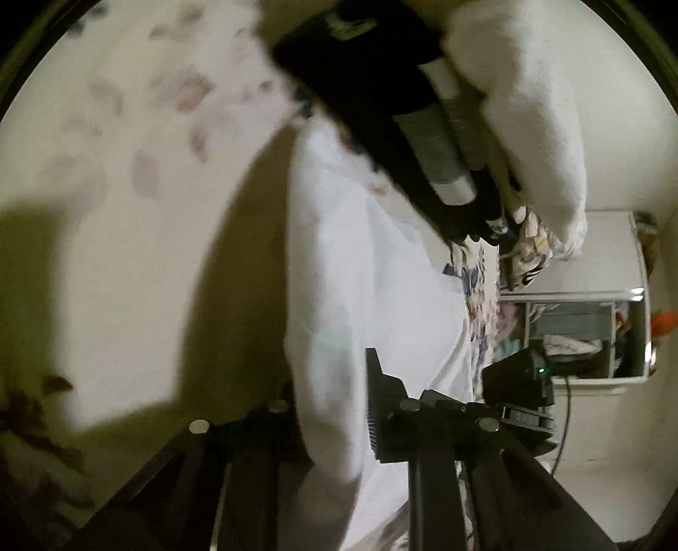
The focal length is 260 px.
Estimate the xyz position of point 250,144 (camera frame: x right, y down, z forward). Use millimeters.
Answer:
(-45, -71, 110)

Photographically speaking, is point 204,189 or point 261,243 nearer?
point 204,189

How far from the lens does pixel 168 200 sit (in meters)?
0.083

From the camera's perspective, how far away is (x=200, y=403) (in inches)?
3.60

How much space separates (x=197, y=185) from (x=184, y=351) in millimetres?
69

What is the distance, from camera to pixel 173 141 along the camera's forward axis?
0.264 feet

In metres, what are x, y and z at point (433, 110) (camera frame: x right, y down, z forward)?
(0.062, -0.118, 0.137)

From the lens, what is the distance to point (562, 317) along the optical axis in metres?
2.108

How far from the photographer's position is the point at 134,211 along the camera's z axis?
0.072 meters

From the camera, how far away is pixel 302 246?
10.5cm

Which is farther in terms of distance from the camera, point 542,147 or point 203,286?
point 542,147

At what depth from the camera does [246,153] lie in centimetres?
10.9

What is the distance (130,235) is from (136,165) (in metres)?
0.028

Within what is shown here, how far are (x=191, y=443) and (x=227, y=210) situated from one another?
95 mm

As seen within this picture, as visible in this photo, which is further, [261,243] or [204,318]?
[261,243]

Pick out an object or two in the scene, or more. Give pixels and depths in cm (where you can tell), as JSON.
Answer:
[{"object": "floral bedspread", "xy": [127, 204], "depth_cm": 7.0}, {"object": "white garment", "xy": [365, 271]}, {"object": "white towel", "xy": [534, 119], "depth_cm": 10.0}]

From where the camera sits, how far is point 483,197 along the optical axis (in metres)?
0.204

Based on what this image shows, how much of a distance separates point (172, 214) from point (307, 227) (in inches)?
2.24
